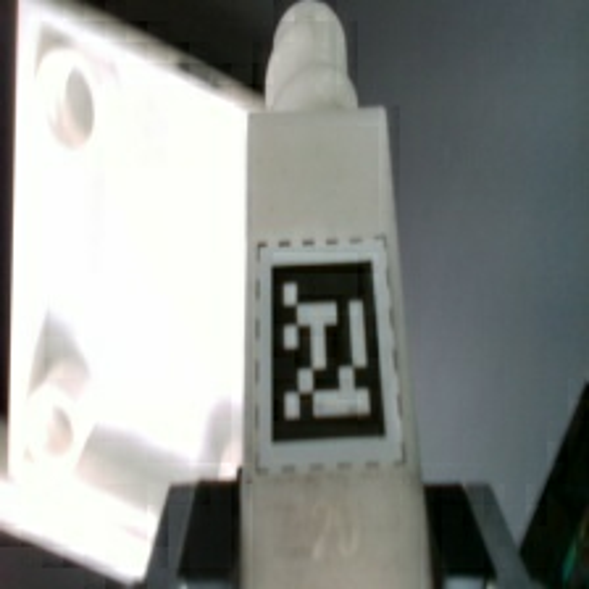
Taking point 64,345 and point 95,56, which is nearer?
point 95,56

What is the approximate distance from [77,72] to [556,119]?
0.854ft

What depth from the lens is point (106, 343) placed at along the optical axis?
25.8cm

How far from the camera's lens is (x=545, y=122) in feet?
0.75

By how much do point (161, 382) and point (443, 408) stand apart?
0.593 ft

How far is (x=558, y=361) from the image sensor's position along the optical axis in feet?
0.86

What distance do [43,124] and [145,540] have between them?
0.15 meters

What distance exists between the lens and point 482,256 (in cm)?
24.7

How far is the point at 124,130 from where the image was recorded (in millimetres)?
228

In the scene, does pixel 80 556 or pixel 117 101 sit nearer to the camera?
pixel 117 101

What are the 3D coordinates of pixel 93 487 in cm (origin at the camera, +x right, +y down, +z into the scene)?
(-13.0, 7.1, 26.4)

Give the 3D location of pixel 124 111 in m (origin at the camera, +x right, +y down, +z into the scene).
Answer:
(-0.094, -0.054, 0.226)

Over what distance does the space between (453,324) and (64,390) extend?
242 mm

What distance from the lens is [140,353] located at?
26.0 cm

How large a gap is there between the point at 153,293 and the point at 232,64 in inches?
3.58

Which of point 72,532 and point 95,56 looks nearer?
point 95,56

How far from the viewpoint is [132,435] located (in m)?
0.27

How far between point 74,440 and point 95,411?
0.02 metres

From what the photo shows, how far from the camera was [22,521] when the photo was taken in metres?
0.26

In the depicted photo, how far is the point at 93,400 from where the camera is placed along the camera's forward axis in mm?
266

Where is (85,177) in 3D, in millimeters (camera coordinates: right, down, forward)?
(-120, -36, 234)
